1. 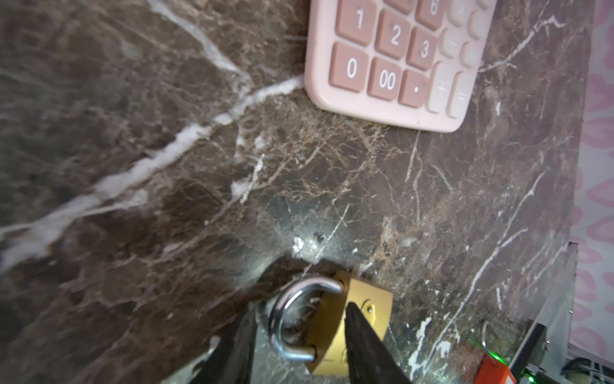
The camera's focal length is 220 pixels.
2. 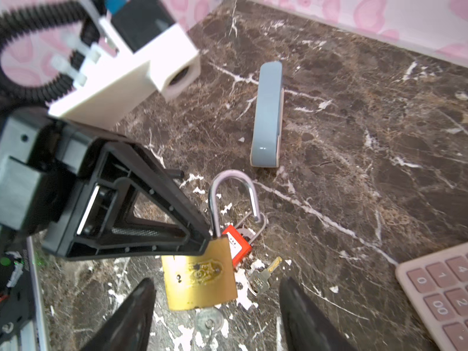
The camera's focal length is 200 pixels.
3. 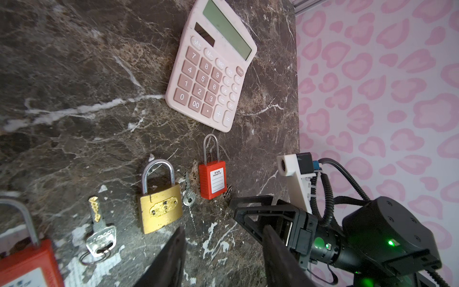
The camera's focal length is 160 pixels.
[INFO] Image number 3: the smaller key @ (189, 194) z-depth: 9 in
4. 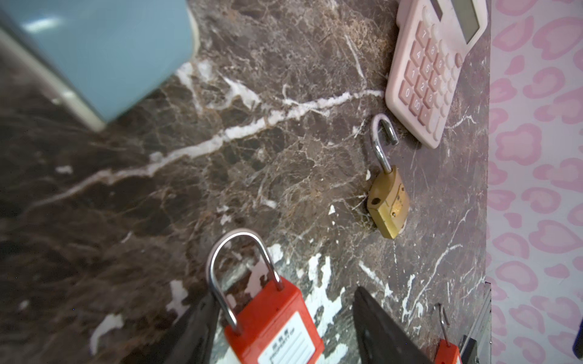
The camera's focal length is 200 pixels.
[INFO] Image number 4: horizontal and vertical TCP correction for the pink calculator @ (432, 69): right by 6 in and up by 4 in
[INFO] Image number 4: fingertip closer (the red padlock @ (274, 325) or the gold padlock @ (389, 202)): the red padlock
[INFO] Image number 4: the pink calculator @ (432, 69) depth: 8 in
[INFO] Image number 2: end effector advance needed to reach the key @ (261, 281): 4 in
